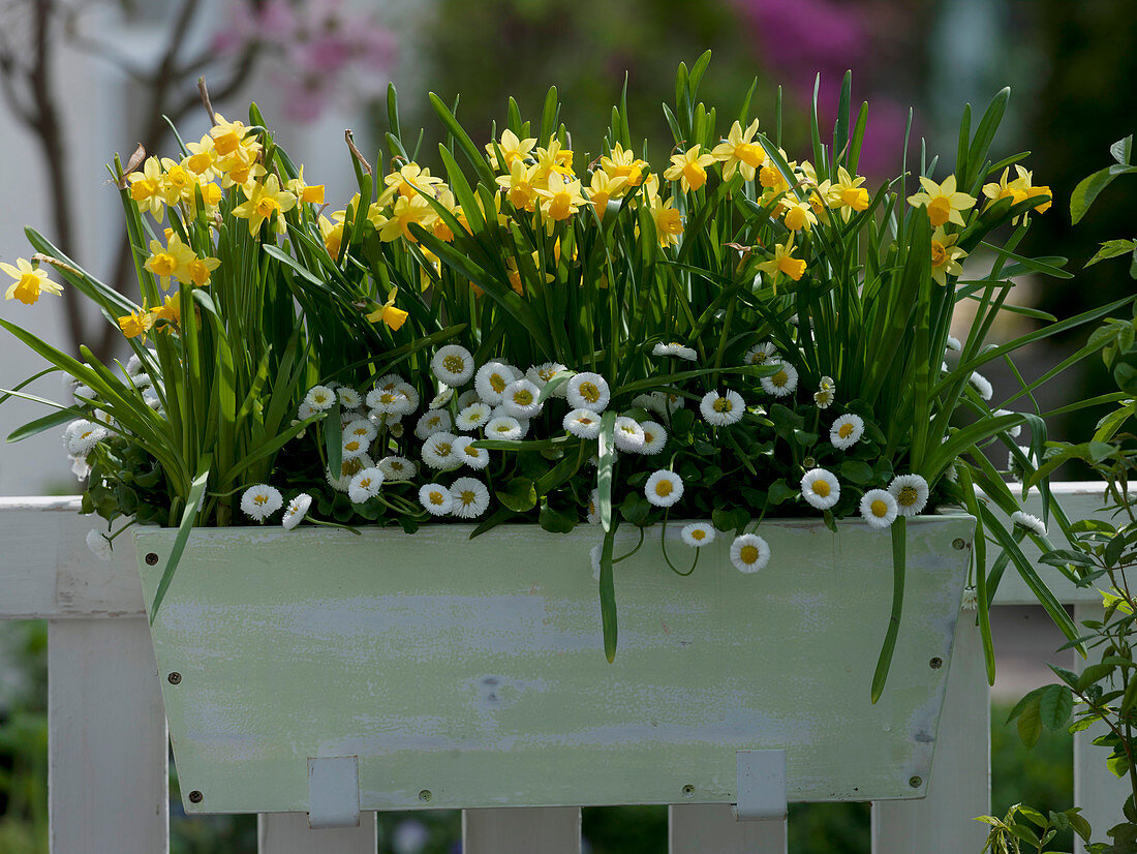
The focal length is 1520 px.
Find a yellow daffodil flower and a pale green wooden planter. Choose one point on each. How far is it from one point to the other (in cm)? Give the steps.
Yellow daffodil flower: pixel (942, 201), depth: about 110.4 cm
Pale green wooden planter: pixel (538, 663), depth: about 116.2 cm
Gap in the image plane: about 45.2 cm
Depth gap = 116.2 - 110.4 = 5.8 cm
Distance = sqrt(gap in the image plane^2 + depth gap^2) = sqrt(45.2^2 + 5.8^2) = 45.6 cm
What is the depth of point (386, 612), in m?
1.16
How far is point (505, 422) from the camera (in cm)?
111.3
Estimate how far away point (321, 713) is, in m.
1.16
